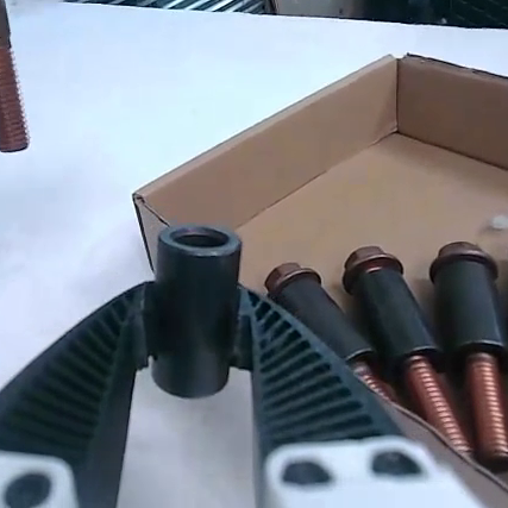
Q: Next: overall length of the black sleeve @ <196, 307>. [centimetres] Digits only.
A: 4.0
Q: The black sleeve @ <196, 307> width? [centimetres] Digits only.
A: 1.8
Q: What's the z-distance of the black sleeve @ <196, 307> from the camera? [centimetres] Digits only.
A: 11.8
